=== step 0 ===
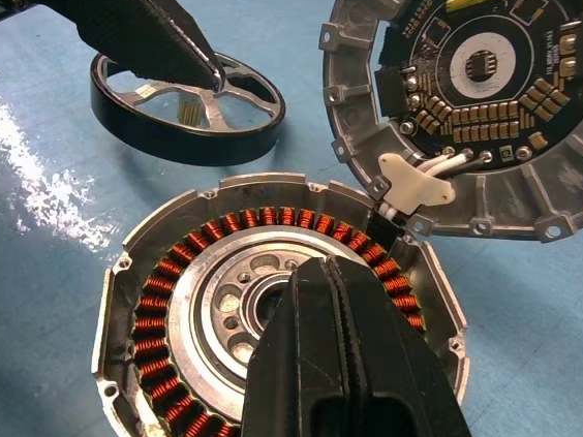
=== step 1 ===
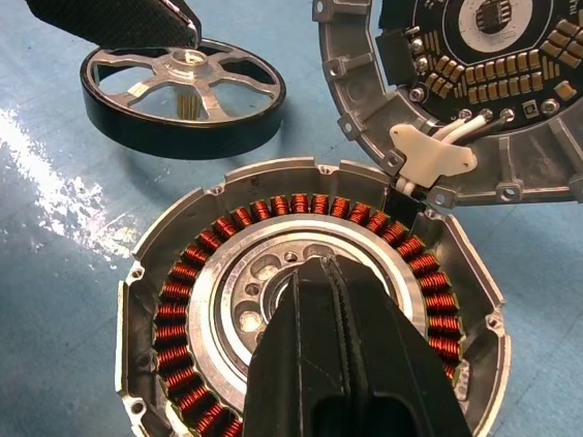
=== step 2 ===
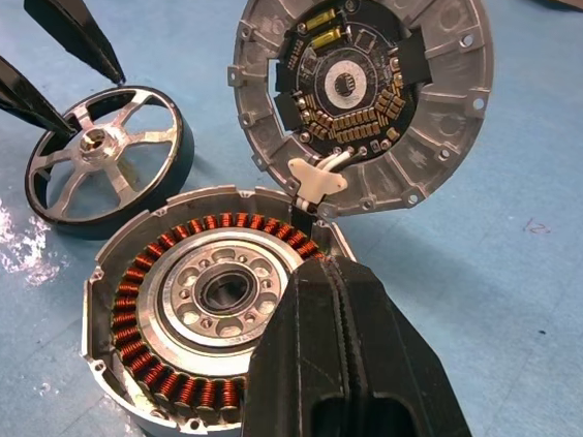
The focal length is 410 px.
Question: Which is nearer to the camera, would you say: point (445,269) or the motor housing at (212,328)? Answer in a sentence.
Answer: In this photo, of point (445,269) and the motor housing at (212,328), the one closer to the camera is the motor housing at (212,328).

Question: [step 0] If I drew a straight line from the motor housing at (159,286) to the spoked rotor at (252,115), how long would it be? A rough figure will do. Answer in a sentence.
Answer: The distance of the motor housing at (159,286) from the spoked rotor at (252,115) is about 120 millimeters.

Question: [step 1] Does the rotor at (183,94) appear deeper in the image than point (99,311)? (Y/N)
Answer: Y.

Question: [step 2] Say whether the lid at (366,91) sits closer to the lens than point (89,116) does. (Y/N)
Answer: Y.

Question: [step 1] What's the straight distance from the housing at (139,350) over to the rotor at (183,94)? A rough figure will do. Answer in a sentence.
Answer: Measured in 3D, the distance from the housing at (139,350) to the rotor at (183,94) is 113 millimeters.

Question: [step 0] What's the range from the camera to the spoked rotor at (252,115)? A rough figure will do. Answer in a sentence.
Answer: The distance from the camera to the spoked rotor at (252,115) is 210 millimeters.

